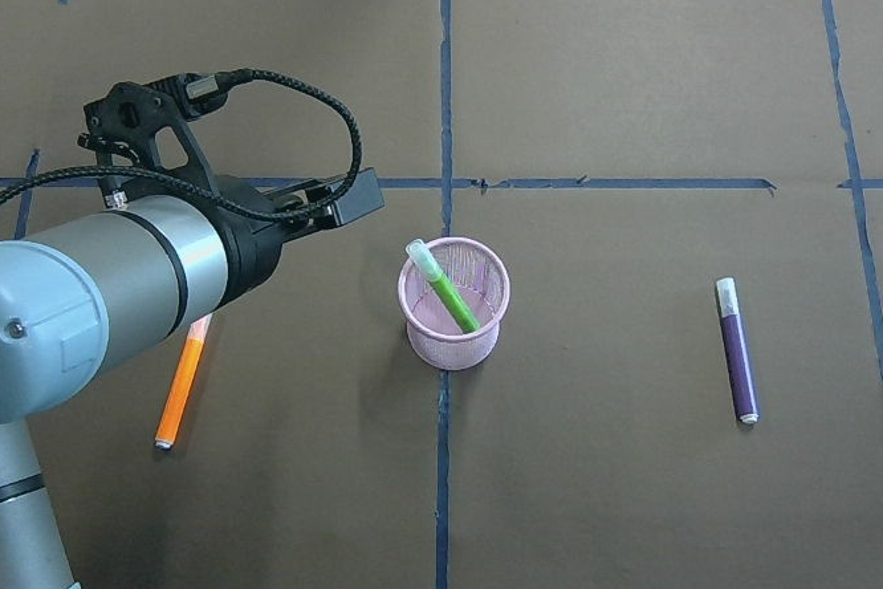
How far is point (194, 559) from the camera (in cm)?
76.8
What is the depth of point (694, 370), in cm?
83.1
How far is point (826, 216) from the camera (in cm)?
89.0
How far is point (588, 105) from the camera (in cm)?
92.9
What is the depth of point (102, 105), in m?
0.521
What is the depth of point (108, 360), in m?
0.438
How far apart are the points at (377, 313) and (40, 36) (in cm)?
46.5
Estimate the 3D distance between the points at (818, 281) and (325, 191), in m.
0.511
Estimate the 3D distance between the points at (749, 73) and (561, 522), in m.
0.491
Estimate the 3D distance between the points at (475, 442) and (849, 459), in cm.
32.5
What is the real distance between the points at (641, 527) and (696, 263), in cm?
25.0
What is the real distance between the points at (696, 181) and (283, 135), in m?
0.407
